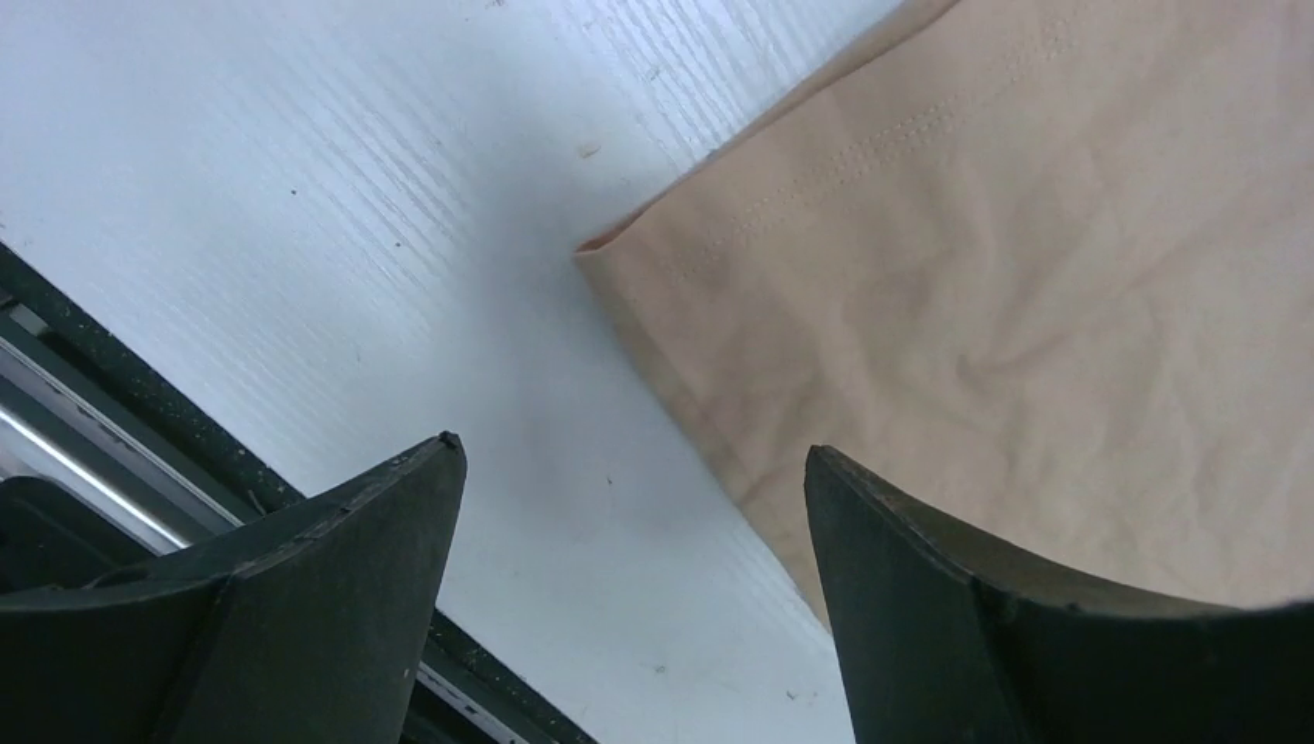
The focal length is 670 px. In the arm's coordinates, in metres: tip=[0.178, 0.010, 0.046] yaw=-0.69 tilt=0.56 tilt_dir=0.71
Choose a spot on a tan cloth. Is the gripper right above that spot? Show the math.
Tan cloth: pixel (969, 282)
Spot straight below the gripper: (621, 394)
Gap right in the picture ≈ 0.095 m
Gap up in the picture ≈ 0.031 m
Picture right, in the arm's axes = (cos(yaw), sin(yaw)) = (cos(-0.69), sin(-0.69)) = (0.771, -0.637)
Picture up, in the arm's axes = (-sin(yaw), cos(yaw)) = (0.637, 0.771)
Move = gap right × picture right + gap up × picture up = 0.095 × (0.771, -0.637) + 0.031 × (0.637, 0.771) = (0.093, -0.037) m
Goal = tip + move = (0.178, 0.010) + (0.093, -0.037) = (0.271, -0.027) m
Length of the move = √(0.093² + (-0.037)²) = 0.100 m
Lined up (within 0.02 m)? 0.100 ≥ 0.02, so no
